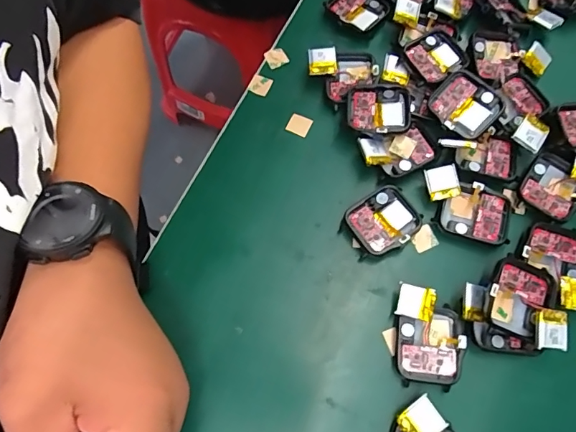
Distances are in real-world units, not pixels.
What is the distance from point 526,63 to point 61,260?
0.331 m

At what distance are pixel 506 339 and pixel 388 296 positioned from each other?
0.071 metres

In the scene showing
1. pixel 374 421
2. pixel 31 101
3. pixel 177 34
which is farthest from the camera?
pixel 177 34

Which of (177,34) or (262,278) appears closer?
(262,278)

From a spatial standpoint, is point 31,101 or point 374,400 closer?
point 31,101

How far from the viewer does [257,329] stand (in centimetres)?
27.4

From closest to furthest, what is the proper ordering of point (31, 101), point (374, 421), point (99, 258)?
point (31, 101), point (99, 258), point (374, 421)

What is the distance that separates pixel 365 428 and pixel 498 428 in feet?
0.248

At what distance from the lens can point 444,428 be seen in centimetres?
24.0

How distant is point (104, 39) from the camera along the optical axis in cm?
31.4

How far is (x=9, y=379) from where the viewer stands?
0.188 metres

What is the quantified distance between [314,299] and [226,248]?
2.56 inches

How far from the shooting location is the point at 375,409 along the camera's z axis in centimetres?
25.8

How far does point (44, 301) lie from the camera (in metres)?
0.205

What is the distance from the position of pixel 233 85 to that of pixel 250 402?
3.854 ft

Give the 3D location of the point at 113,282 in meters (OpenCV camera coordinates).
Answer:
(-0.088, 0.034, 0.228)

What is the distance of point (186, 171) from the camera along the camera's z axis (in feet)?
3.633

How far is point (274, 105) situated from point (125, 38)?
0.387 feet

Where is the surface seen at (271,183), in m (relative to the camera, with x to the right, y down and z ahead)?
(-0.011, -0.023, 0.310)

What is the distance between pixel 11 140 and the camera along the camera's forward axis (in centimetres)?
19.4

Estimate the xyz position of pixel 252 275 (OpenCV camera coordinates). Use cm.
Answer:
(-2.3, 3.8, 28.4)

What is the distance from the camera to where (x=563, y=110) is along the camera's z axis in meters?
0.304

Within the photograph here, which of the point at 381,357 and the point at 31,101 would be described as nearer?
the point at 31,101
